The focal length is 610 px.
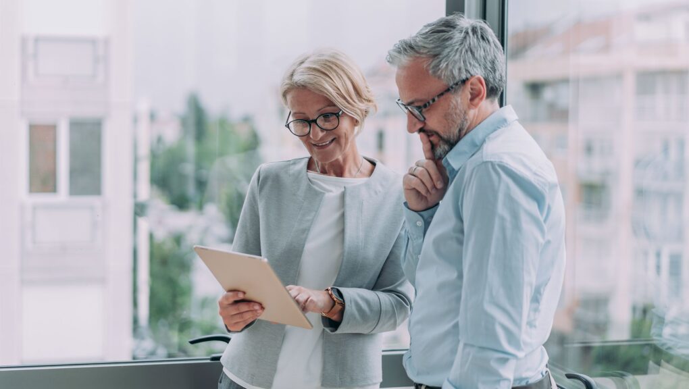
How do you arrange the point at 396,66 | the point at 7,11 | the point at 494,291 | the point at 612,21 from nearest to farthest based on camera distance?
the point at 494,291, the point at 396,66, the point at 612,21, the point at 7,11

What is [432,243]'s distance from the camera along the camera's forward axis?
1.21 m

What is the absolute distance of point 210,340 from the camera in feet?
6.42

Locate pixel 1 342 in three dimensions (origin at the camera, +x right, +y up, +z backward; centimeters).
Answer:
(-107, -46, -190)

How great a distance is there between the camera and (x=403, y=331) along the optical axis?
6.99ft

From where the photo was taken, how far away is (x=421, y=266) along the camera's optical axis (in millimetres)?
1256

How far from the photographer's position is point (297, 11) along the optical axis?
2.07 m

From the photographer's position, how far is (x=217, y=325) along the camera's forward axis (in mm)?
2051

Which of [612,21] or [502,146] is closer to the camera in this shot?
[502,146]

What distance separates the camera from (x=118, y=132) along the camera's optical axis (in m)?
1.95

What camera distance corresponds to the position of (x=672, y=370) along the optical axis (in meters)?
1.29

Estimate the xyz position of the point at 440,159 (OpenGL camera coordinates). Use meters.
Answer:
(0.21, 0.08, -1.32)

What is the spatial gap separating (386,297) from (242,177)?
2.50 feet

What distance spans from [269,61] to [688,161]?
1.30 m

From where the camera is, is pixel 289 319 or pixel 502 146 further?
pixel 289 319

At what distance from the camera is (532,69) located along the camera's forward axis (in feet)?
6.23

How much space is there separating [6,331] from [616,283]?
5.89ft

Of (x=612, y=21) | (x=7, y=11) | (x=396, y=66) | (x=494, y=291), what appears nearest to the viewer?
(x=494, y=291)

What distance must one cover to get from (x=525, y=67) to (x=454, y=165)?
88 cm

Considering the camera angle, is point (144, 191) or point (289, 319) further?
point (144, 191)

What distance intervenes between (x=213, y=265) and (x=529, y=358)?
27.7 inches

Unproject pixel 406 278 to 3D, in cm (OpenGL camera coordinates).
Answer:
(16, -21, -152)

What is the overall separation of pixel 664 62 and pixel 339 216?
0.82 m
